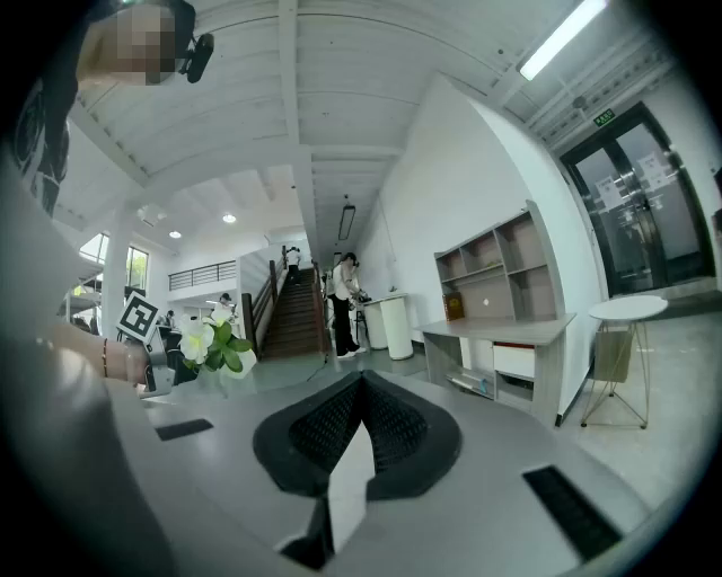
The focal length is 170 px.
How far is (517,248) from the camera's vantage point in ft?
2.623

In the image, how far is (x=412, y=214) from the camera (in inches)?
73.94

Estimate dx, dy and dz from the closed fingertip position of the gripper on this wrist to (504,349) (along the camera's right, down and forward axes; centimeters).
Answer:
(63.2, 22.5, 48.7)

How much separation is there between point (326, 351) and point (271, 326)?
1.728 m

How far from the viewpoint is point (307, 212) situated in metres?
2.666

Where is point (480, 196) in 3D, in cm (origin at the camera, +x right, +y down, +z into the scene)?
(83.0, -63.6, 97.9)

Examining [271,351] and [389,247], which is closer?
[389,247]

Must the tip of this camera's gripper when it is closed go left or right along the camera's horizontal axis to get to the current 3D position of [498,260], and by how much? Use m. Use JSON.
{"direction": "right", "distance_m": 0.910}

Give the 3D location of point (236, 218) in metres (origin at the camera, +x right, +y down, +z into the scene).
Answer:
(-2.971, -1.623, 3.327)

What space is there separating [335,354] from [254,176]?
338.4 centimetres

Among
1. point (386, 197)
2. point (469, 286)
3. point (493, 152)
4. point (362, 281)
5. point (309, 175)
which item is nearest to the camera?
point (493, 152)

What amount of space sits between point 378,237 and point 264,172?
2314 mm

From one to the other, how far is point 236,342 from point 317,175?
2560mm

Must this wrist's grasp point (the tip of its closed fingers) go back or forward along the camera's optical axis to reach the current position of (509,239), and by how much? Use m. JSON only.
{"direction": "forward", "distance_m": 0.731}

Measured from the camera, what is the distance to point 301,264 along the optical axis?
5.624m

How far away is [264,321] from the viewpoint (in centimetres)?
356.2

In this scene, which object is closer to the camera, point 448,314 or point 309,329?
point 448,314

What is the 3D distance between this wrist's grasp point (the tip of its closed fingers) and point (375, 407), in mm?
30

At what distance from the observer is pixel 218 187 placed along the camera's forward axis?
2323 mm

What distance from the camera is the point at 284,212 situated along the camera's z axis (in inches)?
143.94

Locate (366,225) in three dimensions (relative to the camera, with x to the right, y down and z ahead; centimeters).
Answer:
(8.5, -135.6, 367.1)

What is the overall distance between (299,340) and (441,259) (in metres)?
3.072

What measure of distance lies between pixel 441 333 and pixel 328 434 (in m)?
1.066

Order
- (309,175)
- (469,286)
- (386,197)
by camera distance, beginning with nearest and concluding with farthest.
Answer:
1. (469,286)
2. (309,175)
3. (386,197)

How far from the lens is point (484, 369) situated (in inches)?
42.17

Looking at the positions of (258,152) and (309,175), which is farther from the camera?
(309,175)

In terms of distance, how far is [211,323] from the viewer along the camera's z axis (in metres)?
0.202
